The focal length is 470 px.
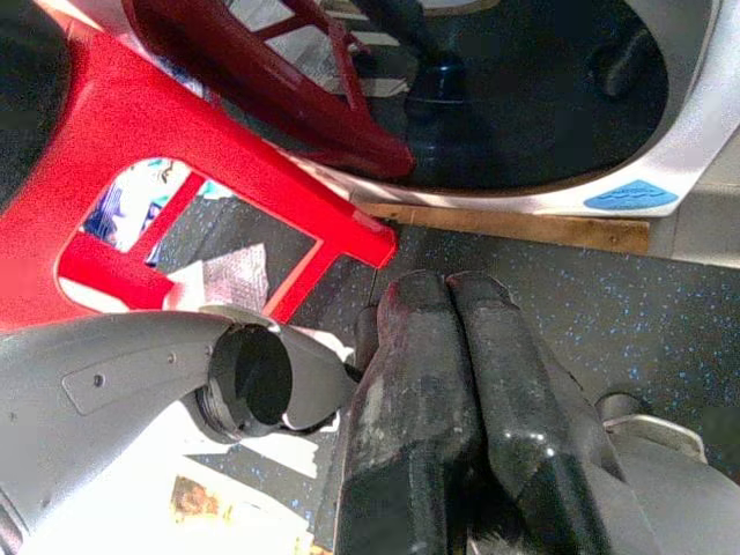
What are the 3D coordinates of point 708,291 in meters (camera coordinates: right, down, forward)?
(0.401, 0.027, 0.553)

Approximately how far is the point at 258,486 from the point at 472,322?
0.786 m

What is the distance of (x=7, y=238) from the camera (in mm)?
381

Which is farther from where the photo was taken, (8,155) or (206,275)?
(206,275)

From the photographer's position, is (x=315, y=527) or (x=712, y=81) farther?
(x=315, y=527)

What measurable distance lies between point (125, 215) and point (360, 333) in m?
0.639

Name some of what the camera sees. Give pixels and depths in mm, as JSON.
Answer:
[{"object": "glossy red plastic stool", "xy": [209, 152], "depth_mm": 448}, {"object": "speckled matt grey floor", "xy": [648, 313], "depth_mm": 574}]

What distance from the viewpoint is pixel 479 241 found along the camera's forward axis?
0.682 metres

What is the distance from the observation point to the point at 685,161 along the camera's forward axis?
482 millimetres

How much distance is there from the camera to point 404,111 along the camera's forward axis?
0.681 meters

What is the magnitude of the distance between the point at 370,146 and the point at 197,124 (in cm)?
26.9

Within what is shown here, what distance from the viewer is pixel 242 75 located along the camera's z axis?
481 millimetres

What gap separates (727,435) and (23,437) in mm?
645

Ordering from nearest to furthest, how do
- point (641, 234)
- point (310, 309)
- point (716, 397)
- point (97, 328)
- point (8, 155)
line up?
point (97, 328)
point (8, 155)
point (716, 397)
point (641, 234)
point (310, 309)

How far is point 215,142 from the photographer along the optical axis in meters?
0.447

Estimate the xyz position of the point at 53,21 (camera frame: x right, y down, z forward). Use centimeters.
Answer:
(-25.2, -19.6, 36.6)

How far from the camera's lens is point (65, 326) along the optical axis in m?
0.232

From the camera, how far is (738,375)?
525 millimetres
